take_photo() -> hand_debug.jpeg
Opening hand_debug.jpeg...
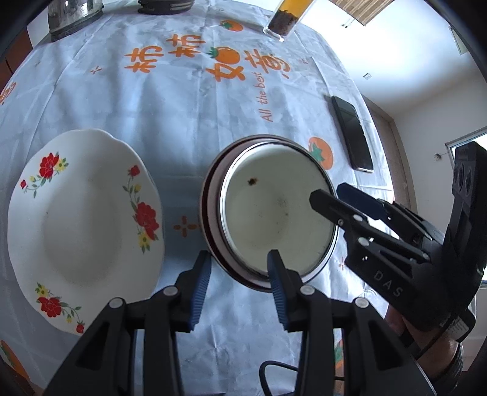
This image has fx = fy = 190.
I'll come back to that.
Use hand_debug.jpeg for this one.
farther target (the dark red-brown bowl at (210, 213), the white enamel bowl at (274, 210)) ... The white enamel bowl.
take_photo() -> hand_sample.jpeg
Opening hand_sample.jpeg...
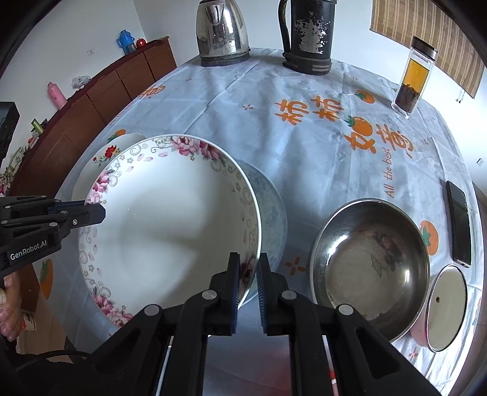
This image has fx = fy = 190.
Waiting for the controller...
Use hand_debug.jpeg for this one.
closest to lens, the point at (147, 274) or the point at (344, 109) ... The point at (147, 274).
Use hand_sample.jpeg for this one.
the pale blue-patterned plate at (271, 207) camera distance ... 0.185 metres.
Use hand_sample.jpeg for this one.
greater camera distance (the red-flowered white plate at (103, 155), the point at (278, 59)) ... The point at (278, 59).
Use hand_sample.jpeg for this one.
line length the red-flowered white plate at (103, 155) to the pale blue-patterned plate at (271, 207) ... 0.319 metres.
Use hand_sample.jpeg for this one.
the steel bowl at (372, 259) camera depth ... 0.146 metres.
